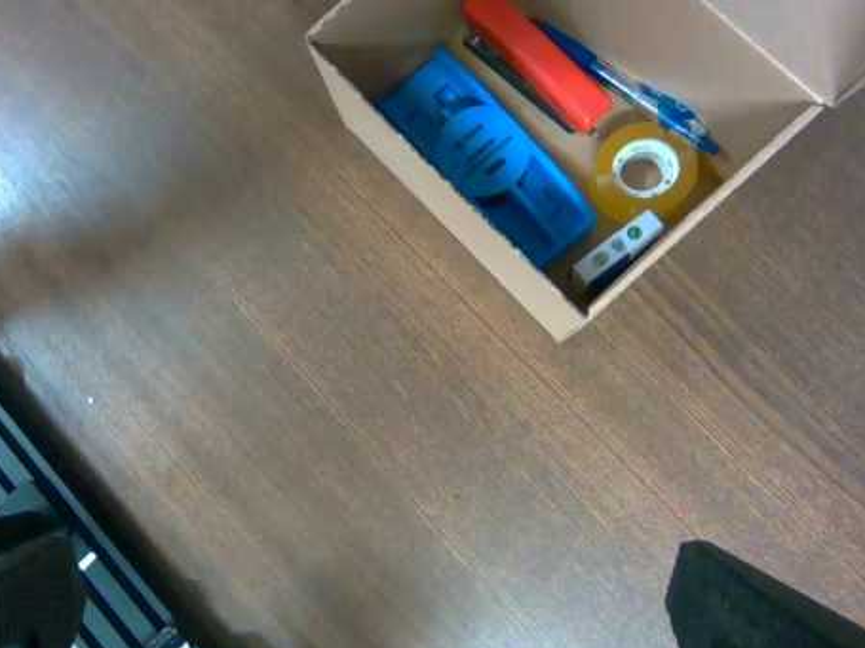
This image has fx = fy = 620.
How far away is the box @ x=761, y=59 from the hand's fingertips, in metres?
Distance is 0.286 metres.
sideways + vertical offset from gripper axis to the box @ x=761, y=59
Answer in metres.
Move the gripper 0.165 metres to the right and 0.072 metres up.
